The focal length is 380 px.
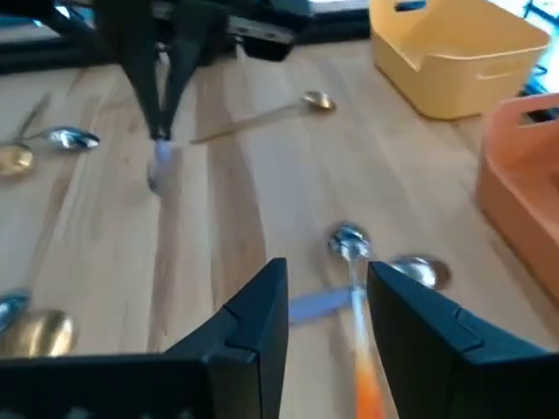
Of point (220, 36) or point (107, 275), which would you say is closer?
point (220, 36)

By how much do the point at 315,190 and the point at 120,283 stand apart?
0.18 metres

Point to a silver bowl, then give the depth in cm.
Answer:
(159,172), 38.1 cm

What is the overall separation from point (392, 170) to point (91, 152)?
0.31 metres

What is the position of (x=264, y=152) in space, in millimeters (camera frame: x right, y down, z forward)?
(-15, -59, 394)

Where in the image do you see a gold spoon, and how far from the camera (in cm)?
(270, 116), 44.0 cm

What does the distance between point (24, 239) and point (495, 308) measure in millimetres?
377

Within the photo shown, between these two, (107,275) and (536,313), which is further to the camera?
(107,275)

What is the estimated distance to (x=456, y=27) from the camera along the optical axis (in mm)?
497

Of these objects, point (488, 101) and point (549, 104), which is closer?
point (549, 104)

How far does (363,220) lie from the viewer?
1.058 ft

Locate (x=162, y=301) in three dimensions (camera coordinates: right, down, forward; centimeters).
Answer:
(-8.5, 6.7, 28.0)

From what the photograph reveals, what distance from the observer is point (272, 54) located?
0.28 m

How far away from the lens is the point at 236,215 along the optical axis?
33.4 cm

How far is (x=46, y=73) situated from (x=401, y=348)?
2.046 feet

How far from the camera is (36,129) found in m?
0.44

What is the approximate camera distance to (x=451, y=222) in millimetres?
314

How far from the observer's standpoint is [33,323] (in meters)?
0.27

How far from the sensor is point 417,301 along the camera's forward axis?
0.249 ft
